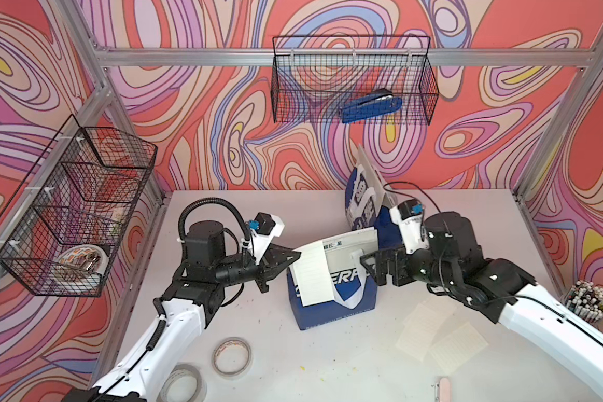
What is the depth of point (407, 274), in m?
0.670
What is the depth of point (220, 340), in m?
0.903
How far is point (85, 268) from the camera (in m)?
0.723
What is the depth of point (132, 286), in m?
1.065
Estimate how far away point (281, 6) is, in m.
0.846
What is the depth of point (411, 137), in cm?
112.1
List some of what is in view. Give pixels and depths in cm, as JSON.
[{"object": "pink white mini stapler", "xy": [444, 384], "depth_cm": 82.0}, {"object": "beige tape roll", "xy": [232, 357], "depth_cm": 89.0}, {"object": "clear tape roll", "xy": [163, 400], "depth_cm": 82.3}, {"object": "blue stapler in basket", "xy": [378, 103], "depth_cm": 91.0}]
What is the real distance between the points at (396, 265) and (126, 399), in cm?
43.7
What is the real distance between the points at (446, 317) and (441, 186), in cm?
47.5
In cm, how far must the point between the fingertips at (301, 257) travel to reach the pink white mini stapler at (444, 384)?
41.7
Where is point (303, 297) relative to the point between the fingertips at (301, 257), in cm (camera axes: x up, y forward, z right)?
-9.0, 4.1, 0.1
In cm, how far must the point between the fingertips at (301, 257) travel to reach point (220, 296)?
19.0
